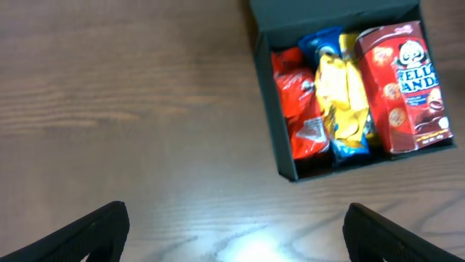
Centering the tool tip on the red box at (403, 86) calls for a sideways translation of 19 centimetres right.
The remaining forward travel before the fingers are even with the container at (280, 131) is 19 centimetres.
The arm's lateral step to align the jaws with the container at (280, 131) is 6 centimetres right.
For the fingertips to be even with the red box at (403, 86), the arm must advance 19 centimetres.
